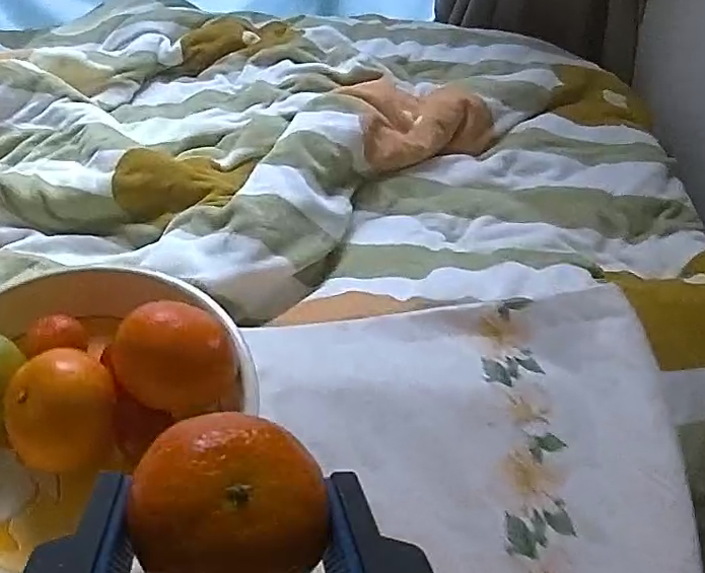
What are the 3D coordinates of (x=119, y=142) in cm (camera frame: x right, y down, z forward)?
(-29.1, -18.9, 74.4)

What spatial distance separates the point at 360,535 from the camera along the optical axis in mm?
91

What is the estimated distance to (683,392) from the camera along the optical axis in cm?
46.9

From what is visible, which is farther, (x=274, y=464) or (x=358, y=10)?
(x=358, y=10)

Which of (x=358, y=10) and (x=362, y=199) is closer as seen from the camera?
(x=362, y=199)

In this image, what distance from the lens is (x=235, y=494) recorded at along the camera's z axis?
9.6 centimetres

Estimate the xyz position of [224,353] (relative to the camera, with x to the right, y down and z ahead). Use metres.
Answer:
(-0.057, 0.030, 0.273)

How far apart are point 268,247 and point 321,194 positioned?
13.6 centimetres

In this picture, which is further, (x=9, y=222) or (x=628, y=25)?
(x=628, y=25)

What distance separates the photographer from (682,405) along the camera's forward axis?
46.4 centimetres

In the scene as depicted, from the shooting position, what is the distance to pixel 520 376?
1.117 feet

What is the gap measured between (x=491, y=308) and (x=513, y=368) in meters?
0.05

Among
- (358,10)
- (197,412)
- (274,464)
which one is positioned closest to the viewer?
(274,464)

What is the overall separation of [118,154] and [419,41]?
636 millimetres

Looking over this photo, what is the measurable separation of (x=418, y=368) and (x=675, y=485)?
15.7cm

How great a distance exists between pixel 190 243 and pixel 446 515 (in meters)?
0.41

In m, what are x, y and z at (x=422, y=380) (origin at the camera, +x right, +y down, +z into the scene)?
(0.039, 0.050, 0.335)

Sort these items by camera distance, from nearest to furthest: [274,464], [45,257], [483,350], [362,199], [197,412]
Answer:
[274,464], [197,412], [483,350], [45,257], [362,199]

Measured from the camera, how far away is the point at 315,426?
1.018 ft

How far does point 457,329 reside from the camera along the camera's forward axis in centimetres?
37.2

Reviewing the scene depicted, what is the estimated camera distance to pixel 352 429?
31.1cm

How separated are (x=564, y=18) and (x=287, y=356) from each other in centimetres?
121.2

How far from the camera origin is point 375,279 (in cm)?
64.8
